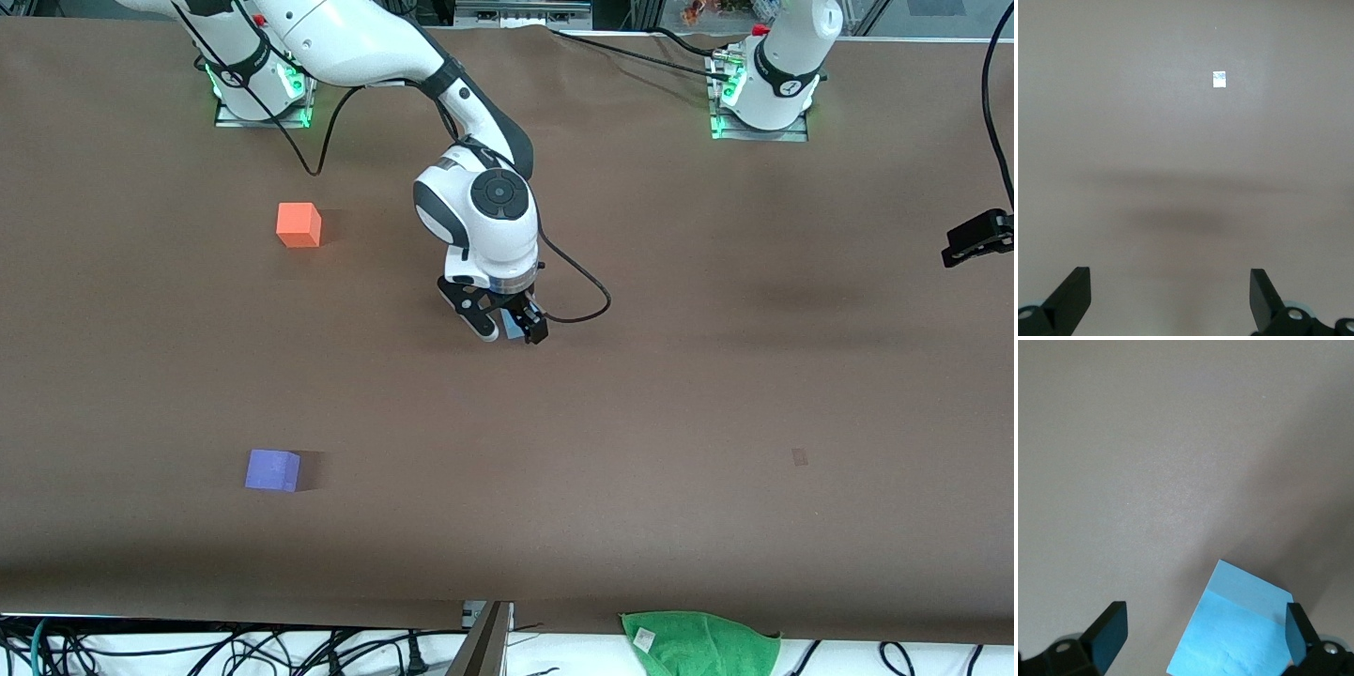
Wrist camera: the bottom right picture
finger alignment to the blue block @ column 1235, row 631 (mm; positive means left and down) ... -15, 6
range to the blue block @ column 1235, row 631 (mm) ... 150
